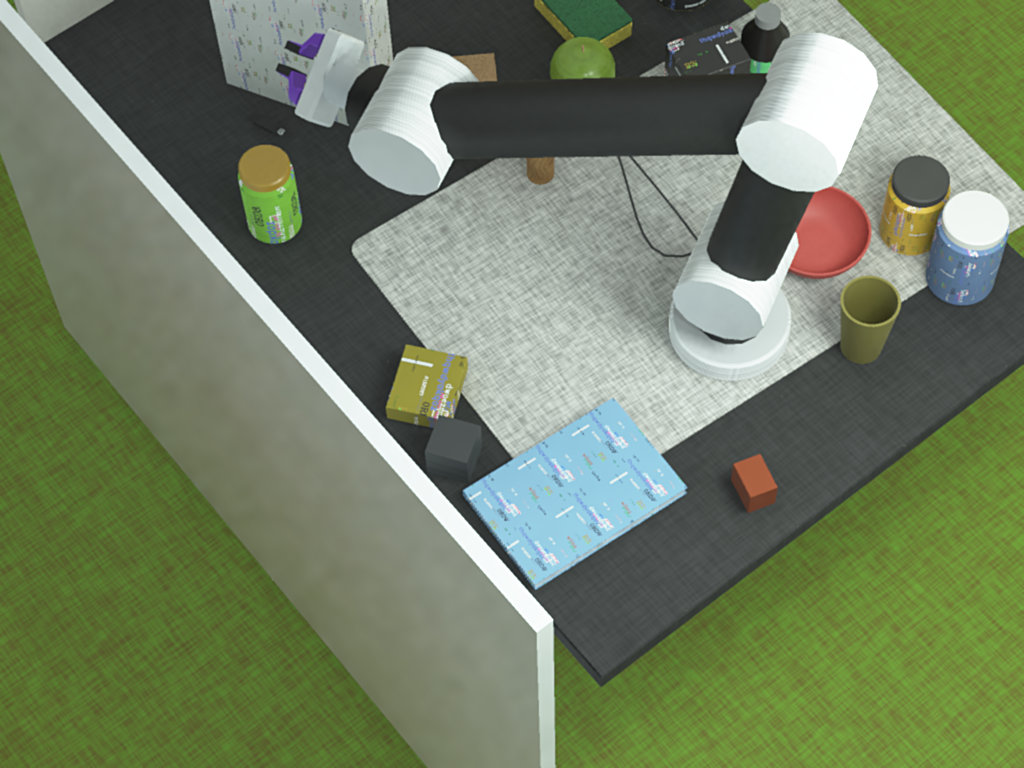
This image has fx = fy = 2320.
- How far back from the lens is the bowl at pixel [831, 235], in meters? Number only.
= 2.7
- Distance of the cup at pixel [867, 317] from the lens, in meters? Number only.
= 2.6
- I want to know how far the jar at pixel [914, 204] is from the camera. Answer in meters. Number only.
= 2.6
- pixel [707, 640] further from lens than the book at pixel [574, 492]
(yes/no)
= yes
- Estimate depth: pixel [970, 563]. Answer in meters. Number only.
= 3.2
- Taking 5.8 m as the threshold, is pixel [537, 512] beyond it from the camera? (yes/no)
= no
